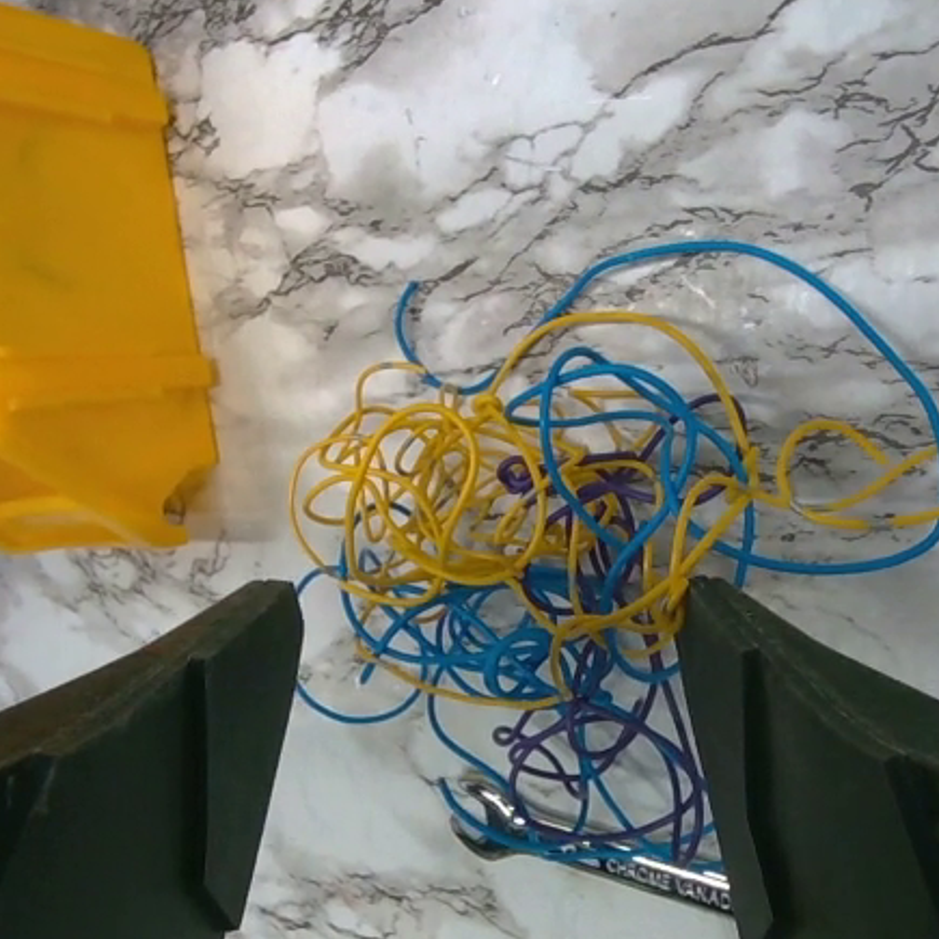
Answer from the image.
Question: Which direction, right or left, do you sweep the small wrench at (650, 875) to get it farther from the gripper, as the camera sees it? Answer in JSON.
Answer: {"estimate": "right"}

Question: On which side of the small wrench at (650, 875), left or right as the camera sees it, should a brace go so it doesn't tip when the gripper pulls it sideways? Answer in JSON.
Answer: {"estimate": "left"}

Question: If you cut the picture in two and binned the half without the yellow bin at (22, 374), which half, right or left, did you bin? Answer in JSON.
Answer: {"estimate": "right"}

